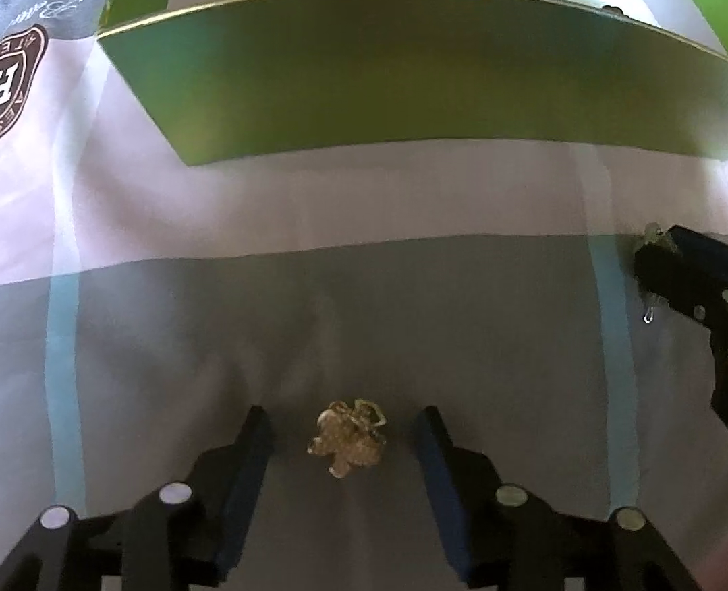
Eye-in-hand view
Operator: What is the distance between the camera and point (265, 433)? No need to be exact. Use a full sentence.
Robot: The range from the camera to point (265, 433) is 4 inches.
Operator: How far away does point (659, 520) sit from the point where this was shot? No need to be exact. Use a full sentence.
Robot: The depth of point (659, 520) is 5 inches.
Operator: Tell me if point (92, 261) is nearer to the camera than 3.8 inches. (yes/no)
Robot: No.
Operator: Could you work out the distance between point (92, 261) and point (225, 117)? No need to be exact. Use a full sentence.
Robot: The Euclidean distance from point (92, 261) to point (225, 117) measures 3 inches.
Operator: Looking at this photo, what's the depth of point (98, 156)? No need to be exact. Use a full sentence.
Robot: From where the picture was taken, point (98, 156) is about 5 inches away.
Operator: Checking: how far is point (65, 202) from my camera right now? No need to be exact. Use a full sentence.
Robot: Point (65, 202) has a depth from the camera of 5 inches.
